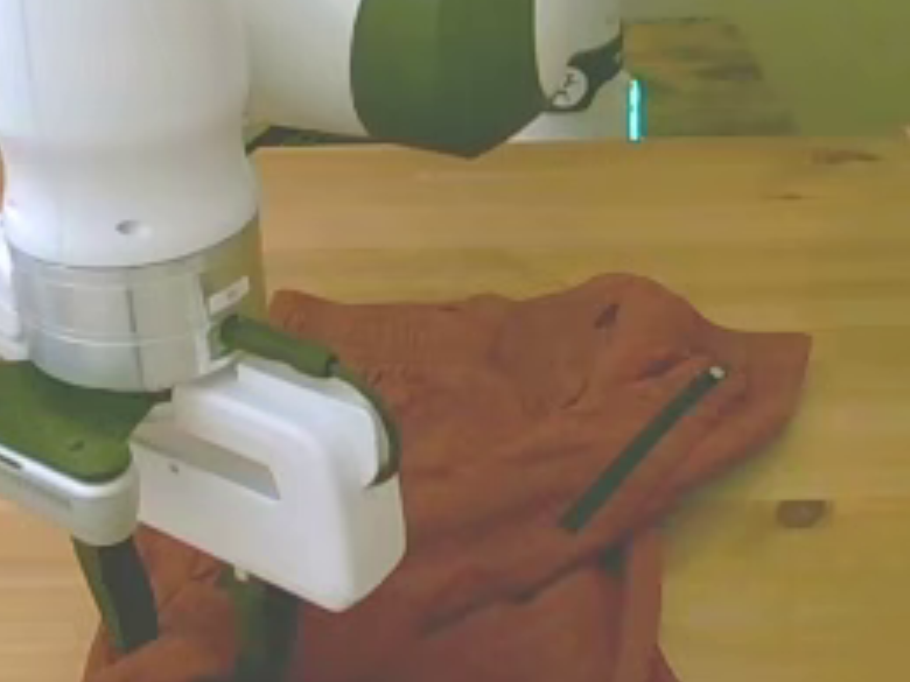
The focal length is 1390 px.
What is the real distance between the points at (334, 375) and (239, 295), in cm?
4.7
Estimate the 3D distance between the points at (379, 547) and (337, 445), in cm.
4.6
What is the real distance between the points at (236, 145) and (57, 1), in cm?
8.0
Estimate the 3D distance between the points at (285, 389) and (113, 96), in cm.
11.4
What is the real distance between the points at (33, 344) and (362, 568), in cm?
13.5
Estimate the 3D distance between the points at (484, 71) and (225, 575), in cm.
20.8
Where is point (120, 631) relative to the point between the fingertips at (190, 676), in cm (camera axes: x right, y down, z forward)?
-3.1, -1.6, 1.0
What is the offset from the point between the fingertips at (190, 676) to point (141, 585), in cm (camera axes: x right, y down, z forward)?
-2.2, -3.4, 1.4
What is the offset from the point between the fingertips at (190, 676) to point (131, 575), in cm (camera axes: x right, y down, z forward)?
-2.6, -4.1, 0.6
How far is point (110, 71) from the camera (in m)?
0.408
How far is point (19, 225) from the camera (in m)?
0.449
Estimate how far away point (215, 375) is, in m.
0.467
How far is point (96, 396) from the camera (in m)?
0.480
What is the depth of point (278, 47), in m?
0.471
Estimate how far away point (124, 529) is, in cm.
57.0
